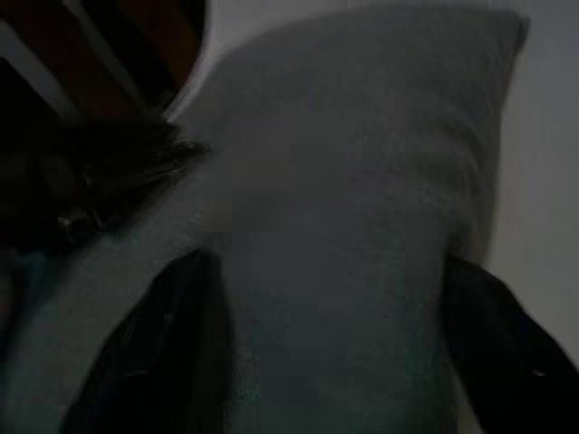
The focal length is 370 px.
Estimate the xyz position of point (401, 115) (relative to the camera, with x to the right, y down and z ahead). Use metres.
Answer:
(0.042, -0.036, 0.140)

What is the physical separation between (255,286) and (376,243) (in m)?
0.04

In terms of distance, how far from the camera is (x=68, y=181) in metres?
0.14

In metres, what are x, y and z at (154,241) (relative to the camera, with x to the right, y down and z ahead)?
(-0.051, 0.012, 0.138)

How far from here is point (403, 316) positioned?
0.09 metres

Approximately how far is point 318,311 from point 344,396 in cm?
2.0

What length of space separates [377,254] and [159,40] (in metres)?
0.94

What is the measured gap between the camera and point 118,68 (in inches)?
36.15

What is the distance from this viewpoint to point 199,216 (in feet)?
0.50

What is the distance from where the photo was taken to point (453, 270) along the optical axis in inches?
3.51

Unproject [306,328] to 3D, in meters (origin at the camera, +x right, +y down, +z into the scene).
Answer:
(0.004, 0.030, 0.094)

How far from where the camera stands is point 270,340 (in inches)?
3.84

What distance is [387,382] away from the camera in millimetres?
85

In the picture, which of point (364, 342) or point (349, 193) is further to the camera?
point (349, 193)

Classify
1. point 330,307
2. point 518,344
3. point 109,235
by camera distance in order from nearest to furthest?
point 518,344 < point 330,307 < point 109,235

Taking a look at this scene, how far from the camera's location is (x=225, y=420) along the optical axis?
9.1 centimetres

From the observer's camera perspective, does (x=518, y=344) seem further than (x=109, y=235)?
No

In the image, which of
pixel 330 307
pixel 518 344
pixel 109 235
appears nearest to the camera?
pixel 518 344

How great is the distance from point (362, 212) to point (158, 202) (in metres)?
0.09

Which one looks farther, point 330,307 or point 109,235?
point 109,235

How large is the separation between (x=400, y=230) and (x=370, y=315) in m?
0.03

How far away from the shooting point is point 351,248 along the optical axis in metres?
0.10

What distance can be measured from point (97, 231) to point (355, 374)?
0.11 meters
